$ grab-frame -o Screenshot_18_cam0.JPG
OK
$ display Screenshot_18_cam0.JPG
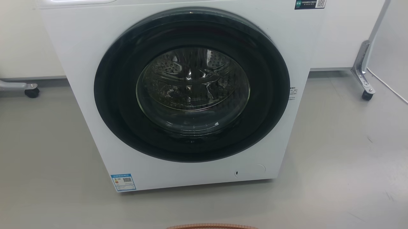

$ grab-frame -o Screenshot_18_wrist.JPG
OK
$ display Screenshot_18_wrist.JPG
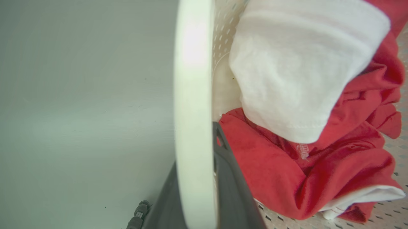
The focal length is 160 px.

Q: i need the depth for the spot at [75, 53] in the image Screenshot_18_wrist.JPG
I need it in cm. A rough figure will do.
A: It's about 32 cm away.
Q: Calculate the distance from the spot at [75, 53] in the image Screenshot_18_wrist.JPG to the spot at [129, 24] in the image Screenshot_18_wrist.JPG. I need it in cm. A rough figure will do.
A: Around 13 cm.
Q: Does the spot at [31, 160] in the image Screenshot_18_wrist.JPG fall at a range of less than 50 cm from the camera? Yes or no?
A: Yes.
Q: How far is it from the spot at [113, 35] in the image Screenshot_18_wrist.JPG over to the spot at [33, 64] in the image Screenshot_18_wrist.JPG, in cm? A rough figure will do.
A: It comes to 18 cm.
